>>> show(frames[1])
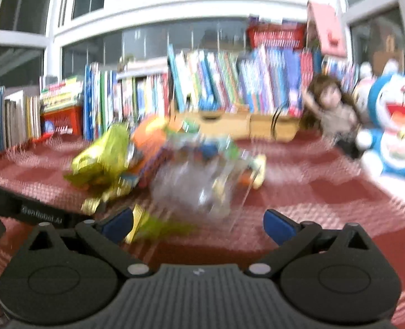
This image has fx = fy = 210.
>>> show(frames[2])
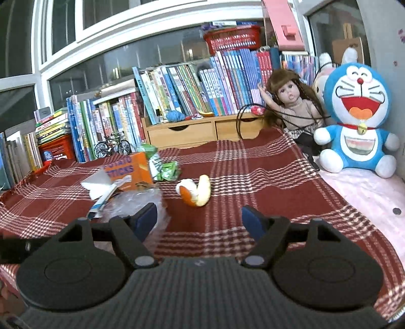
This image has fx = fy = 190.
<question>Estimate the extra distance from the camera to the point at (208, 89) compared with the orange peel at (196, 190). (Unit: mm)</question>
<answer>roughly 291 mm</answer>
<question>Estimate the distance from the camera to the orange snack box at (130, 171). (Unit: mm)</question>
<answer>roughly 359 mm</answer>
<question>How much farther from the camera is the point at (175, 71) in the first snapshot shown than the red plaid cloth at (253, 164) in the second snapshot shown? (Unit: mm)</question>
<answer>247 mm</answer>
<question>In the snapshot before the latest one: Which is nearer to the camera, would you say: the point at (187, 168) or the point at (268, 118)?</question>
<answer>the point at (187, 168)</answer>
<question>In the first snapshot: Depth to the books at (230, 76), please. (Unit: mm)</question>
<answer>roughly 677 mm</answer>
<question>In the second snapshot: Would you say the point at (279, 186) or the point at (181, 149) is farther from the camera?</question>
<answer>the point at (181, 149)</answer>
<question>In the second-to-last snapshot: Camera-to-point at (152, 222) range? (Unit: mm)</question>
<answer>roughly 186 mm</answer>
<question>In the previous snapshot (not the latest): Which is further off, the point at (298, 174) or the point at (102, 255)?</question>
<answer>the point at (298, 174)</answer>
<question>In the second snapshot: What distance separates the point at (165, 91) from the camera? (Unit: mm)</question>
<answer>roughly 673 mm</answer>
